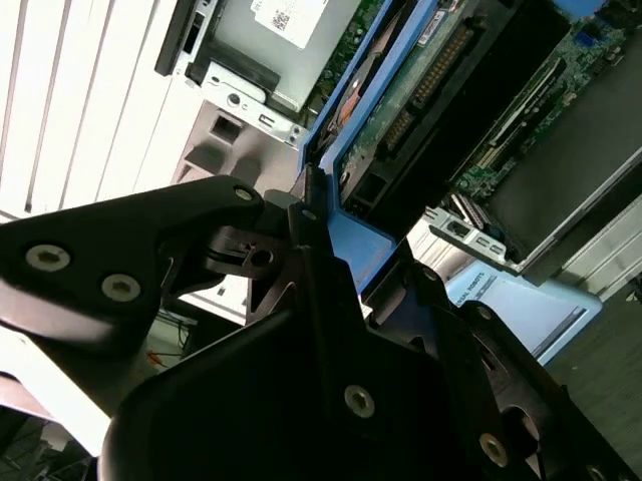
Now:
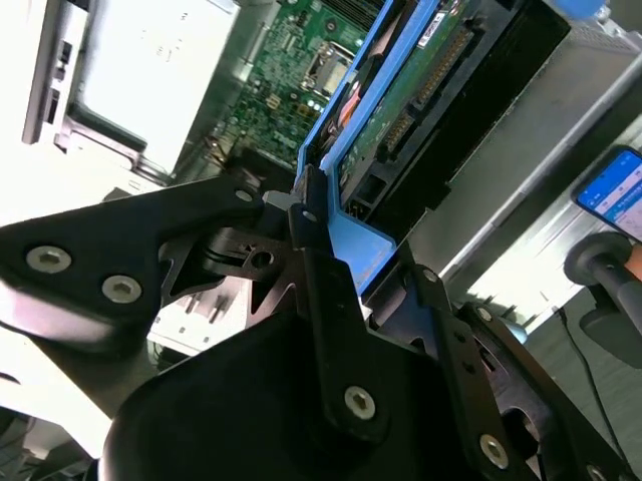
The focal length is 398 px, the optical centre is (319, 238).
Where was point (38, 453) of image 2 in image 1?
[55, 445]
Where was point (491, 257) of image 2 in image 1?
[621, 200]
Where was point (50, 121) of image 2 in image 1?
[187, 50]
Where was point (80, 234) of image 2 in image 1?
on the gripper
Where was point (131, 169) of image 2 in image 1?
[264, 102]
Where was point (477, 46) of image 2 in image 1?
moved
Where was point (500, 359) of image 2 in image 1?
on the gripper
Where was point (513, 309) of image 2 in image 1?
[585, 278]
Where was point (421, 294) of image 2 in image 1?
on the gripper
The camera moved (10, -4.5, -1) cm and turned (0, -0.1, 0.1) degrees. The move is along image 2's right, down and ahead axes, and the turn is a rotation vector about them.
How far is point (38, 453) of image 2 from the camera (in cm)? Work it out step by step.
Same point in image 1: (55, 445)
Lens distortion: small
Without the rotation = (55, 445) rotated by (0, 0.1, -0.1) degrees = (56, 445)
Shift in x = 56 - 38 = 18 px
Pixels from centre = 56 - 319 = -263 px
Depth = (focal length · move right - pixels from centre · move ahead) / shift = (398 · 10 - (-263) · (-1)) / 18 = (3980 - 263) / 18 = 3717 / 18 = 206.5 cm
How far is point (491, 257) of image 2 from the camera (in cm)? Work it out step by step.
Same point in image 1: (621, 200)
Lens distortion: small
Without the rotation = (621, 200) rotated by (0, 0.1, -0.1) degrees = (622, 199)
Shift in x = 622 - 491 = 131 px
Pixels from centre = 622 - 319 = 303 px
Depth = (focal length · move right - pixels from centre · move ahead) / shift = (398 · 10 - 303 · (-1)) / 131 = (3980 - (-303)) / 131 = 4283 / 131 = 32.7 cm
